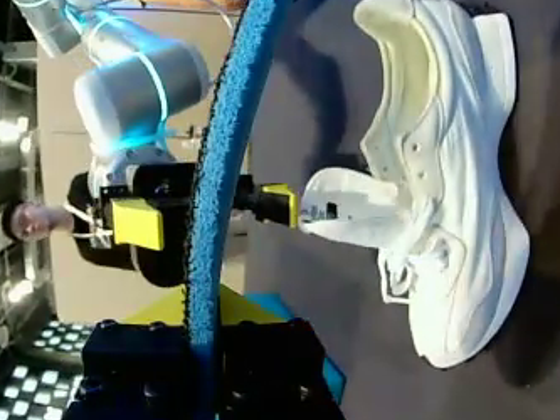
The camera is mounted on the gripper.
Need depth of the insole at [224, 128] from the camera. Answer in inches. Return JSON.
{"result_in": 2.6}

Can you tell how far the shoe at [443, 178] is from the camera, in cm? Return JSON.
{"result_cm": 20.6}

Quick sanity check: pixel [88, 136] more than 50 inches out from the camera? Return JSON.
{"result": true}

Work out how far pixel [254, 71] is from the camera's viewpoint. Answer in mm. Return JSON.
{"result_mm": 64}

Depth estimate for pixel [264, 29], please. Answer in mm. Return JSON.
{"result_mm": 61}

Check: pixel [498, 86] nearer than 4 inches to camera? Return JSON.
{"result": false}

